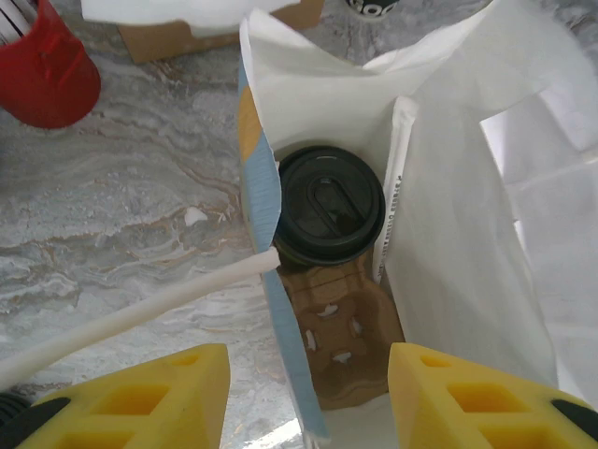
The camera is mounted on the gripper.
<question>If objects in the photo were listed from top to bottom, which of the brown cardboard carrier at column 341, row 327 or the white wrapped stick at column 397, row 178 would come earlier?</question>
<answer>The white wrapped stick.</answer>
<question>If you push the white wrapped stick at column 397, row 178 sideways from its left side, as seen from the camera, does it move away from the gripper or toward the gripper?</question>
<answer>Away from the gripper.</answer>
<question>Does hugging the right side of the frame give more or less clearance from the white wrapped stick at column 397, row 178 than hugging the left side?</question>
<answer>Less.</answer>
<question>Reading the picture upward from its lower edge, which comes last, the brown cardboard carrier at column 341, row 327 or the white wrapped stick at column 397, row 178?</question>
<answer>The white wrapped stick.</answer>
